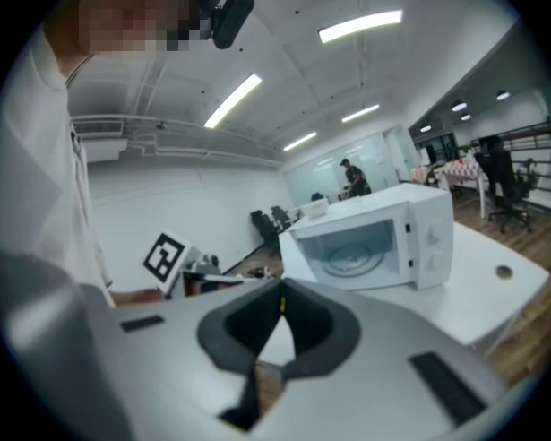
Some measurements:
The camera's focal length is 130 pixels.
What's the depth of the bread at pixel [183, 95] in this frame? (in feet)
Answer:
not in this picture
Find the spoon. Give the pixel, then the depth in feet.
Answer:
can't see any spoon
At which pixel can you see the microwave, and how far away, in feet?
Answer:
[378, 242], 1.5 ft
